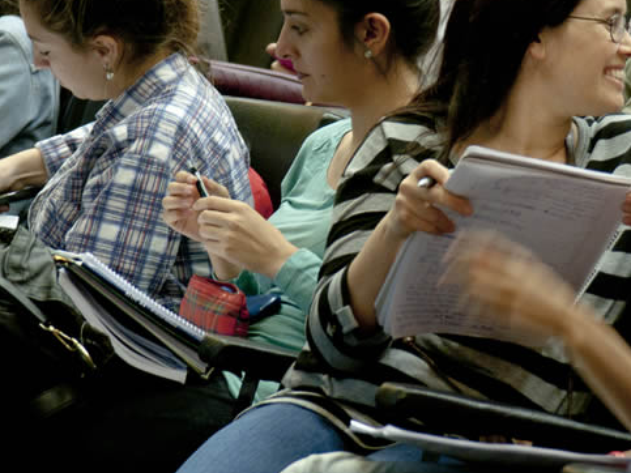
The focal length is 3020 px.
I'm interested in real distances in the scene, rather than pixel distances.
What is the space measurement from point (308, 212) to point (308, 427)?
95 centimetres

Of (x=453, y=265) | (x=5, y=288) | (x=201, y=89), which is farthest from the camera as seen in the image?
(x=201, y=89)

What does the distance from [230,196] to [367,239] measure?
37.5 inches

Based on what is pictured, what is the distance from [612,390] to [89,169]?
1.97 metres

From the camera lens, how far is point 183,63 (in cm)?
522

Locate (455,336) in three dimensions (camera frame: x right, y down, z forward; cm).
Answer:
(19, 13, 408)

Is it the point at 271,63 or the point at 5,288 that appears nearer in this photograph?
the point at 5,288

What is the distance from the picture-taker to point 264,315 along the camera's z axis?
15.5 ft

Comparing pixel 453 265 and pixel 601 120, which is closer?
pixel 453 265

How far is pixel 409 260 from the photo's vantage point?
3.61 meters

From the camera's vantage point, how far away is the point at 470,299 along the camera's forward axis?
3.71 m

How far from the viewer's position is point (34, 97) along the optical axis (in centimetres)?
613

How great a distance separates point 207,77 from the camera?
5.38 m

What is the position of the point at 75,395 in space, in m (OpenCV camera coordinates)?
(-0.34, 0.23, 4.32)

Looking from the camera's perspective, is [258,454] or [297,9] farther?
[297,9]

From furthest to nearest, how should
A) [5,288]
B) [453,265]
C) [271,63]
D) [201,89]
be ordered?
1. [271,63]
2. [201,89]
3. [5,288]
4. [453,265]

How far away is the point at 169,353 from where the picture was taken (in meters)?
4.48

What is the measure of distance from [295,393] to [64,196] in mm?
1010

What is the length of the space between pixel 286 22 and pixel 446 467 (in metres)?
1.63

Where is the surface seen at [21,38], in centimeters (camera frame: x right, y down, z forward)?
(-59, -40, 606)

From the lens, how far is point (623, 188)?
3.42 metres

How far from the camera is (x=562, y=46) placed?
4.11m

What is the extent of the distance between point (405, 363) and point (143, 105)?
45.5 inches
